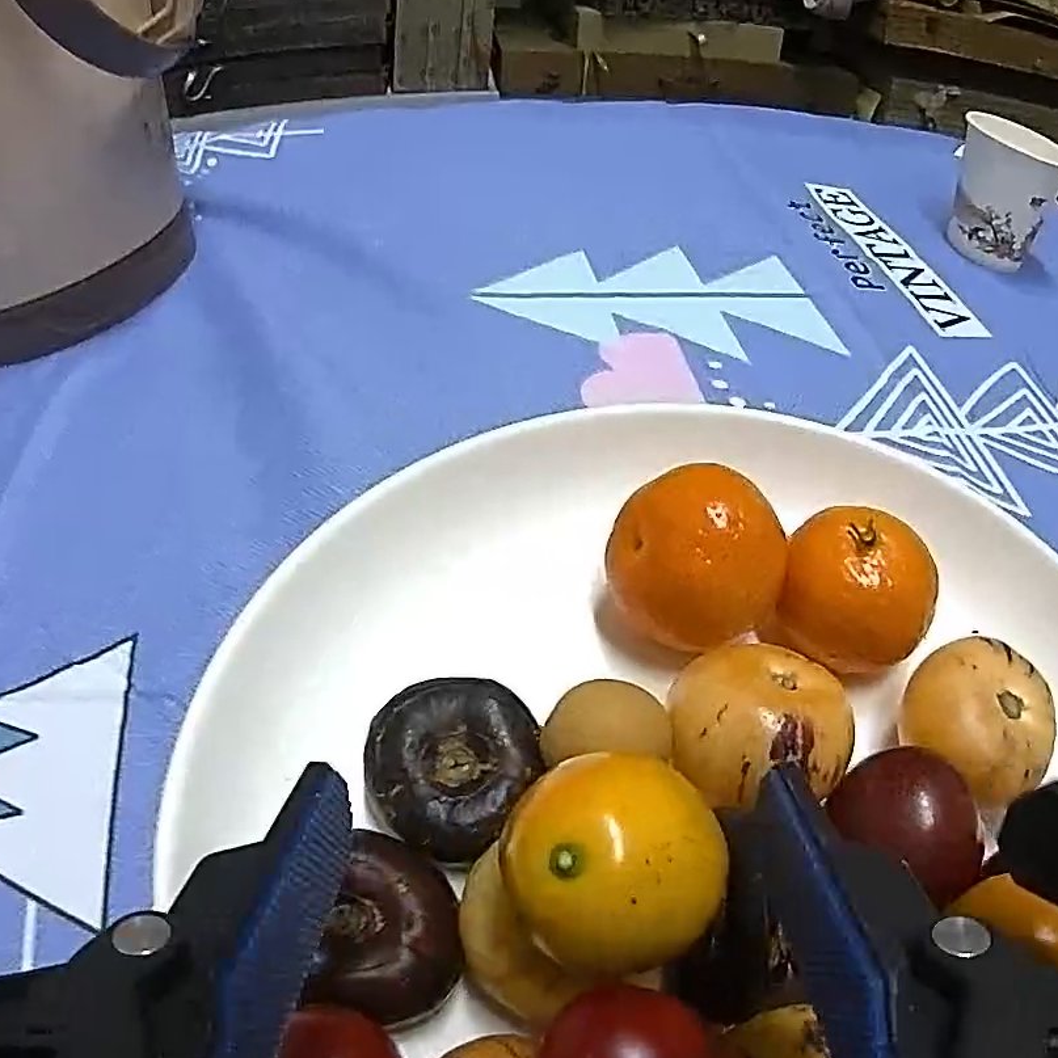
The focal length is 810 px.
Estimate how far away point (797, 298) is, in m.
0.365
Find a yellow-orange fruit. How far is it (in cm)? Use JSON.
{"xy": [615, 860], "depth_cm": 11.8}
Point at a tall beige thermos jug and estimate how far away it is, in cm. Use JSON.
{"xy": [9, 34], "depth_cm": 21.0}
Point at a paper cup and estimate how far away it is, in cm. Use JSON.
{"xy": [1008, 189], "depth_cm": 37.7}
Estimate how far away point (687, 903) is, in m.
0.120
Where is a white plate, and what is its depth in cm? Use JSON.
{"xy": [422, 546], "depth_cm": 21.8}
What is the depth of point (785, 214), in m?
0.428
